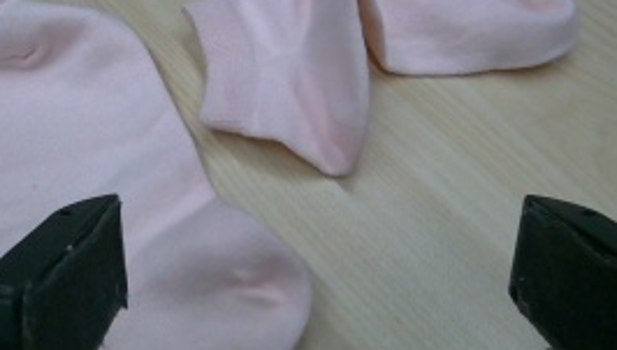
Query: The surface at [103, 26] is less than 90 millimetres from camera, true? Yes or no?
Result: no
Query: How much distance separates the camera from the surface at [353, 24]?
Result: 158 millimetres
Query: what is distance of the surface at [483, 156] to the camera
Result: 181 millimetres
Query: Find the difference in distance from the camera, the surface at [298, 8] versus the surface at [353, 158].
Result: 37 millimetres
